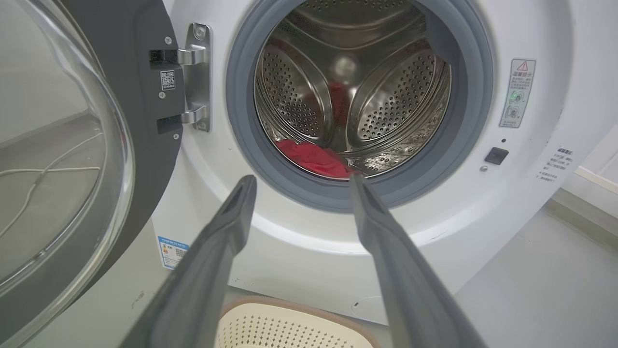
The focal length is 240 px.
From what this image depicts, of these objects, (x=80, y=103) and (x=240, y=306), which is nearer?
(x=80, y=103)

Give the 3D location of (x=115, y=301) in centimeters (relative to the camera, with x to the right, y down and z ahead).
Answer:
(-40.6, 28.1, 48.5)

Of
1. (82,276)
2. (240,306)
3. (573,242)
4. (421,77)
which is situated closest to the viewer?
(82,276)

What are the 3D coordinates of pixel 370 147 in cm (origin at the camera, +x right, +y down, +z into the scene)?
(19.6, -6.4, 74.6)

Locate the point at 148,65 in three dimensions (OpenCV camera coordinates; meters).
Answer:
(-0.159, -0.103, 0.233)

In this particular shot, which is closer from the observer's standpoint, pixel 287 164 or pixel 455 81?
pixel 455 81

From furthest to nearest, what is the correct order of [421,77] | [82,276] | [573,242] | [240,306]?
[573,242] → [421,77] → [240,306] → [82,276]

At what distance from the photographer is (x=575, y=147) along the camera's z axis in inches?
10.82

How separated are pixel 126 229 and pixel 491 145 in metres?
0.476

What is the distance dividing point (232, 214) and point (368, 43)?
635 millimetres

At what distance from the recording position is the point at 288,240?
0.431 metres

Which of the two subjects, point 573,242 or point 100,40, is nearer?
point 100,40

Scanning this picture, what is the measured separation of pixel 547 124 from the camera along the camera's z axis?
0.895ft

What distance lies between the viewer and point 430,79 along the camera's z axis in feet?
2.102

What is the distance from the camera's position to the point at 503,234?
35.7cm

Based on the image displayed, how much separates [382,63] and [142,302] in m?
0.789

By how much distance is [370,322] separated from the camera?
0.553m

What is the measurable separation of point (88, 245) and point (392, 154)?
65.0 centimetres

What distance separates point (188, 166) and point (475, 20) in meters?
0.410

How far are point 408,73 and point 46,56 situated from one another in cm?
68.4

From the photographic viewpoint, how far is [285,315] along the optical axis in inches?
16.75

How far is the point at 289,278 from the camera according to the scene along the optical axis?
49.1 cm

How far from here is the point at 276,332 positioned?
0.450m
